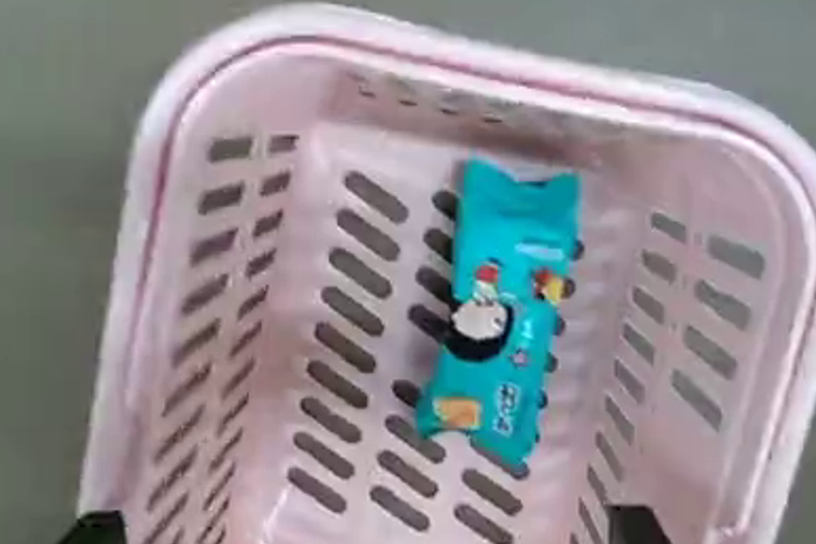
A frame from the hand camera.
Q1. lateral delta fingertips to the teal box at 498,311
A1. right by 0.041 metres

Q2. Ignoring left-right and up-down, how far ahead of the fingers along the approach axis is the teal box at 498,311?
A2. 0.188 metres

